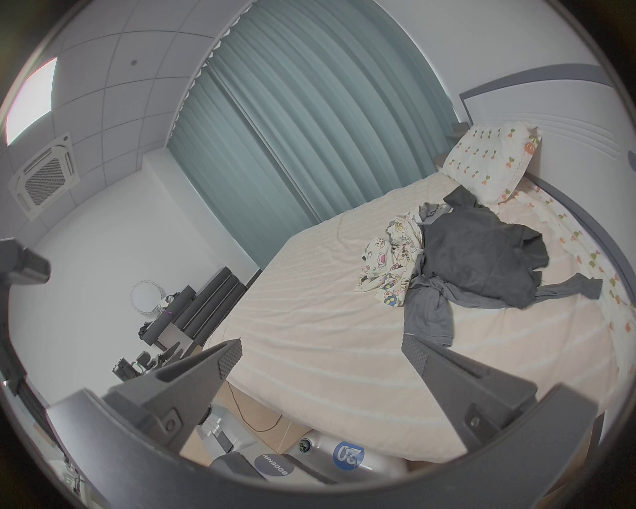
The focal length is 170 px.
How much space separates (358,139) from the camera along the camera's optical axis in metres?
1.322

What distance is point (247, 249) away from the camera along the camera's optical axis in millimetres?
2861

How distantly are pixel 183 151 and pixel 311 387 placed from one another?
3334mm

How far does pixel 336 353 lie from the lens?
1.502 feet

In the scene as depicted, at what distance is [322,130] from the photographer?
1.372 meters

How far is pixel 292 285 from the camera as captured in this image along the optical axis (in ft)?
3.197

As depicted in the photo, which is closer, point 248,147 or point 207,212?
point 248,147

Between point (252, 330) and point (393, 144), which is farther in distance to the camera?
point (393, 144)

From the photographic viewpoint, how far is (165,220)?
2219mm

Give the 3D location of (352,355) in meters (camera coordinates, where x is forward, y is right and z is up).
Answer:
(0.424, 0.097, -0.274)

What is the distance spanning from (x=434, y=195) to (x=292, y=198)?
1.502 m

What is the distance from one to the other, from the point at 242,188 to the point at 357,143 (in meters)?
1.547

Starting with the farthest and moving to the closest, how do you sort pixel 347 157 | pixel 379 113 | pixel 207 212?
1. pixel 207 212
2. pixel 347 157
3. pixel 379 113

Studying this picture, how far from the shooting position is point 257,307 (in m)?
1.009

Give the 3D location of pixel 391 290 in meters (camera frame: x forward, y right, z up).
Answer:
(0.502, 0.229, -0.111)

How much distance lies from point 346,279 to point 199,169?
2786mm

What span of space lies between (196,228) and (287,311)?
2.448 meters

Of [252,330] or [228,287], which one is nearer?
[252,330]

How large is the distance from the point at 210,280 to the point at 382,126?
10.324 feet

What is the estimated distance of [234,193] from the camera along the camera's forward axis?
7.216ft

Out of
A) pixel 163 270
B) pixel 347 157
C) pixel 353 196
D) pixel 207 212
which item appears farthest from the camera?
pixel 207 212

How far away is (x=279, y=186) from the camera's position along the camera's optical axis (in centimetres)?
190.0

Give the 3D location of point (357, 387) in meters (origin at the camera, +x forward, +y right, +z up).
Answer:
(0.342, 0.096, -0.316)
